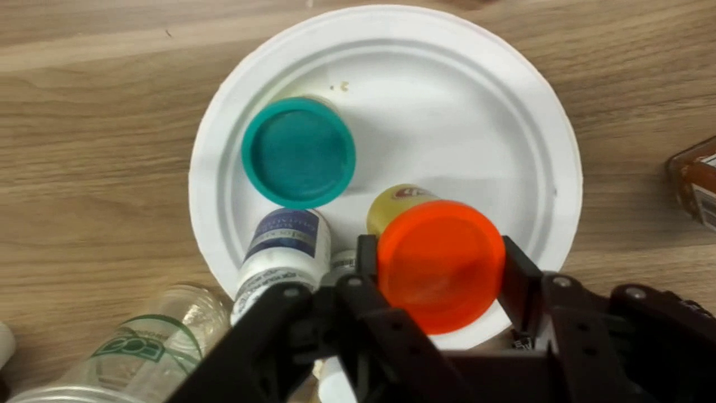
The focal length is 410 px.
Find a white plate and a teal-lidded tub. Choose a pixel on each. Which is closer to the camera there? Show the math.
White plate: at (442, 129), depth ≈ 23.1 cm
Teal-lidded tub: at (299, 152), depth ≈ 18.5 cm
Depths: 18.5 < 23.1
Closer: teal-lidded tub
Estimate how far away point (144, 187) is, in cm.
24.9
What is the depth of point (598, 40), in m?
0.214
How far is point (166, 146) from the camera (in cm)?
23.8
